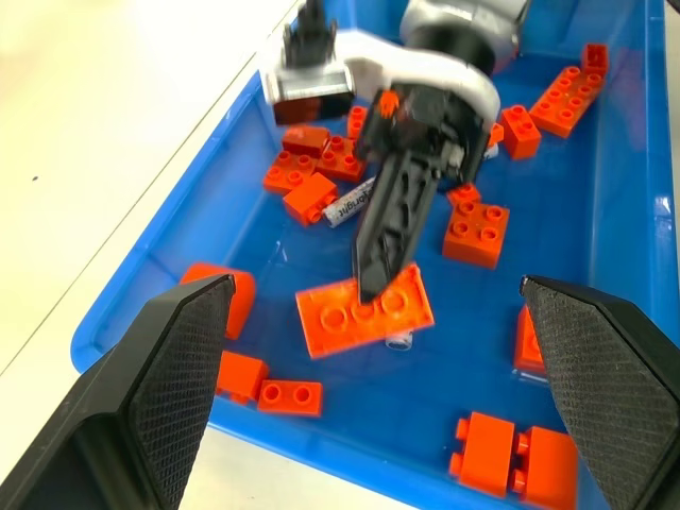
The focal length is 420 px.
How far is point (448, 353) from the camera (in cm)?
21.0
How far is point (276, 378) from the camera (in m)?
0.213
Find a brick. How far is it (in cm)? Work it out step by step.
Location: (363, 308)
Endpoints: (303, 326), (426, 295)
Size in the image = sqrt((426 - 303)**2 + (326 - 295)**2) = 127 px
Actual size ~ 5.5 cm
Distance = focal length * actual size / size in the image = 420 * 5.5 / 127 = 18.2 cm
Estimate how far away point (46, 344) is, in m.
0.245
